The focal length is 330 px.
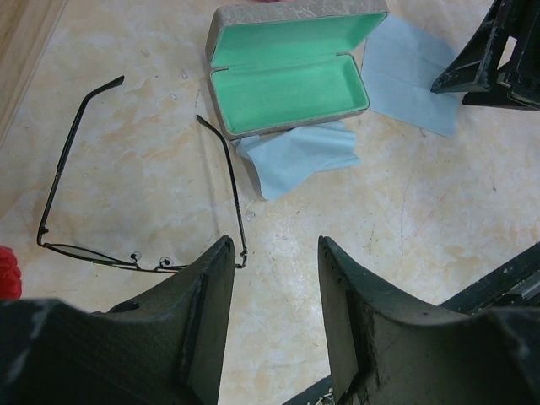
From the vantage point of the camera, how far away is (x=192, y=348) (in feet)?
0.265

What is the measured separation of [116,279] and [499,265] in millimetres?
416

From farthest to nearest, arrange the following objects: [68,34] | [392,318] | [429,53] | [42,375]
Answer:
[429,53], [68,34], [392,318], [42,375]

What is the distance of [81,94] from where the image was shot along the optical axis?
0.907 feet

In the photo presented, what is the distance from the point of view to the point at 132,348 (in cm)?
5.0

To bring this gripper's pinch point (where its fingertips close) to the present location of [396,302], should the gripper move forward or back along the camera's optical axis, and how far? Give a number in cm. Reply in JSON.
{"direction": "back", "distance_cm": 7.2}

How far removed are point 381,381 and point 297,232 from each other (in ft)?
0.824

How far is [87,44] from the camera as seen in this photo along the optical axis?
284 millimetres

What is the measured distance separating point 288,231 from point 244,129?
10.5 centimetres

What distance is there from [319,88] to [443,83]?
157 millimetres

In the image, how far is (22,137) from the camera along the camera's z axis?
0.257m

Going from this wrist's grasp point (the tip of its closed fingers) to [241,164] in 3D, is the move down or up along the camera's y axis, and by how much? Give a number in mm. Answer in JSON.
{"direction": "up", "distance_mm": 55}

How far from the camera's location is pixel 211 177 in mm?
299

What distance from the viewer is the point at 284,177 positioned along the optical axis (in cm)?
30.9

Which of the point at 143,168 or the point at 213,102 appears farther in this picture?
the point at 213,102

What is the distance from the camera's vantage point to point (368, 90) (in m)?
0.371

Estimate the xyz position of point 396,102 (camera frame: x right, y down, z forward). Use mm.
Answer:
(142, -117, 381)

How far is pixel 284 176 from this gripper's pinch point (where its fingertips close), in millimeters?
166

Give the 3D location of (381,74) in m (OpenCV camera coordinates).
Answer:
(0.125, -0.150, 0.382)

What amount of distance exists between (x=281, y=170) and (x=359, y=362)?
243 millimetres

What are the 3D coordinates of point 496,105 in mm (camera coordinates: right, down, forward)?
(254, -111, 373)

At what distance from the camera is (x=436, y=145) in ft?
1.278

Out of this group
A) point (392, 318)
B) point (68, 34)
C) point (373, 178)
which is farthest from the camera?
point (373, 178)

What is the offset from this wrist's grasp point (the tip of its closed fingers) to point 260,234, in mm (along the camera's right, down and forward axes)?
(-14, 10, 156)

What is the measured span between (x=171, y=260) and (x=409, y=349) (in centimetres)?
25.3

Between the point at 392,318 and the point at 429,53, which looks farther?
the point at 429,53

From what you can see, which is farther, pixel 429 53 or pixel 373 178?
pixel 429 53
